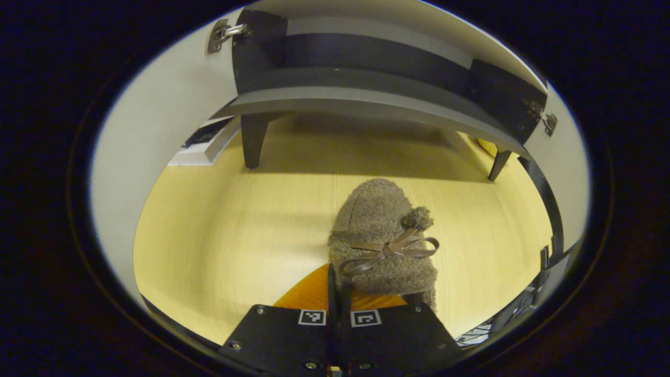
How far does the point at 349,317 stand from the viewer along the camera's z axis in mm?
65

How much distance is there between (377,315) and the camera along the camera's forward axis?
6.4 cm

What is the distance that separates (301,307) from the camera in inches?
2.98
